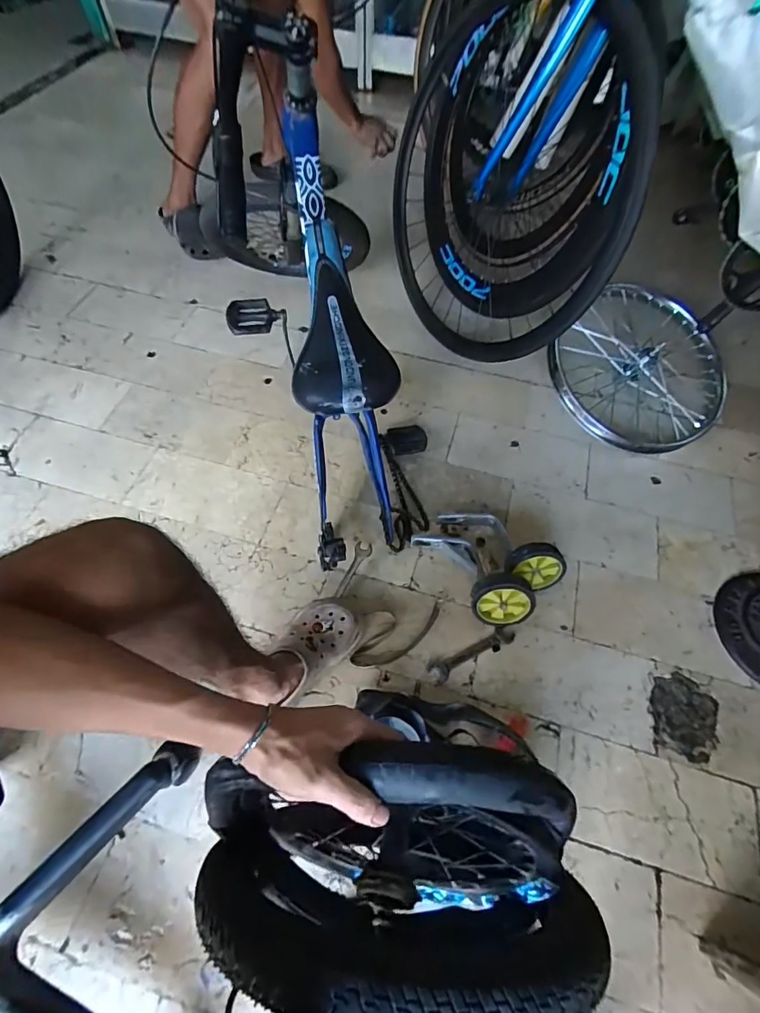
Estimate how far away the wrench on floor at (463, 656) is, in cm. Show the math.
Edge pixels: (429, 677), (510, 629)
Actual size ≈ 16.4 cm
Size in pixels = √((510 − 429)² + (677 − 629)²) = 94 px
Focal length ≈ 470 px
Depth = focal length × actual size / size in pixels = 470 × 16.4 / 94 = 82.0 cm
